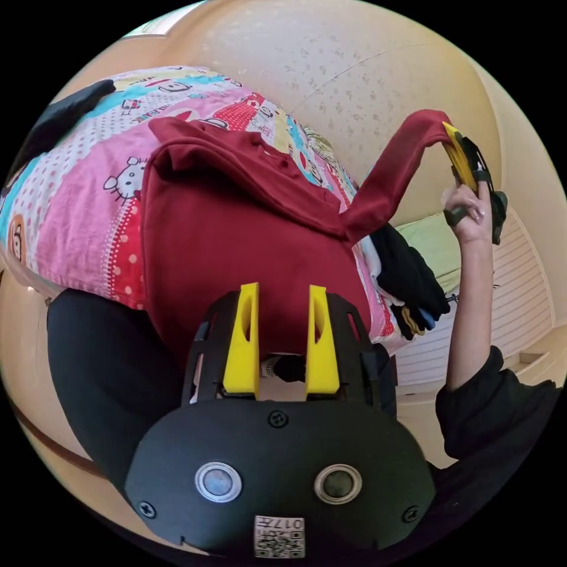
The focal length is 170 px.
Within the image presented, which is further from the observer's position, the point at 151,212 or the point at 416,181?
the point at 416,181

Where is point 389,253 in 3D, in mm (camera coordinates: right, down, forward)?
(405, -142, 573)

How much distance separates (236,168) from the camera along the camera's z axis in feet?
0.60

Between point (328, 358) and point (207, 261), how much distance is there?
157 mm

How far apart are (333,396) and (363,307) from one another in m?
0.39

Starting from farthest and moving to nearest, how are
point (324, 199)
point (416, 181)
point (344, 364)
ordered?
1. point (416, 181)
2. point (324, 199)
3. point (344, 364)

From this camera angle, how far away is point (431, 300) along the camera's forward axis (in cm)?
59.2

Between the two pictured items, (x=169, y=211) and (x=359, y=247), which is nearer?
(x=169, y=211)

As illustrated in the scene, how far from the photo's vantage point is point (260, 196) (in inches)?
9.37

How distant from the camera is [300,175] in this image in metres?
0.45

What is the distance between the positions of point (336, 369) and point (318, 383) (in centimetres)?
1.1

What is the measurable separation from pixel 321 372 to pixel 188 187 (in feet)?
0.79

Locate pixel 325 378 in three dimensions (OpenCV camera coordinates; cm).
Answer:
(1.7, 3.9, 6.6)

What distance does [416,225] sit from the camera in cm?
200.1

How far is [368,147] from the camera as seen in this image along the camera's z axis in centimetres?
125.9

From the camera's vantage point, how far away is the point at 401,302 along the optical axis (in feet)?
2.07

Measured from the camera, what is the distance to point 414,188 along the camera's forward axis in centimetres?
157.0

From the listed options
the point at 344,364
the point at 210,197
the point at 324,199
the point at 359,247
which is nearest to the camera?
the point at 344,364

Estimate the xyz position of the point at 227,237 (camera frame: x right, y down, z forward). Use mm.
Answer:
(-73, -65, 196)

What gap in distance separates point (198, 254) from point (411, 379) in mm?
3272

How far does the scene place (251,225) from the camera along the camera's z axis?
228mm

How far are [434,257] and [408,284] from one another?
2.08 m
